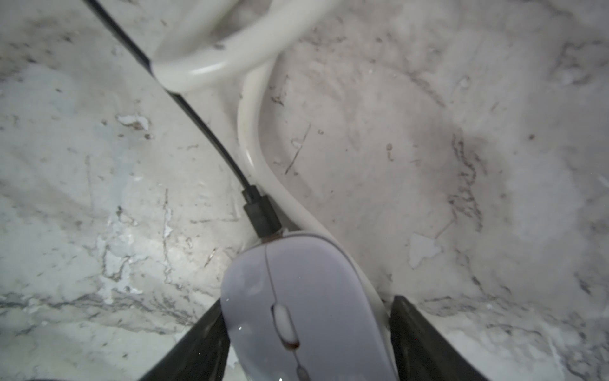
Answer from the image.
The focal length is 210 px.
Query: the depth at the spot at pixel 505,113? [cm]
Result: Close to 8.2cm.
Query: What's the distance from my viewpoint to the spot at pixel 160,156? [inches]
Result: About 3.2in from the camera.
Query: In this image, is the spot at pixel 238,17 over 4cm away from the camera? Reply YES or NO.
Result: YES
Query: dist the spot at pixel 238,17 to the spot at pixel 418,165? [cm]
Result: That's roughly 8.3cm.
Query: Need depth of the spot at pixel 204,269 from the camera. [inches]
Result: It's about 3.7in away.
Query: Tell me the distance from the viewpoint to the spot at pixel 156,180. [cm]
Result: It's roughly 8.4cm from the lens.
